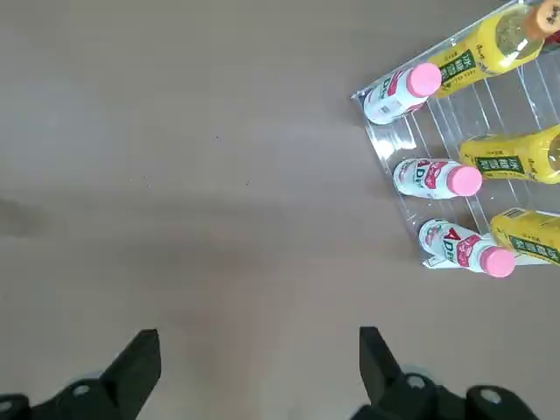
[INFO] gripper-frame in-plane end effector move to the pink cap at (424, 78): 19 cm right; 19 cm up
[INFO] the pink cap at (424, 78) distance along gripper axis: 29 cm
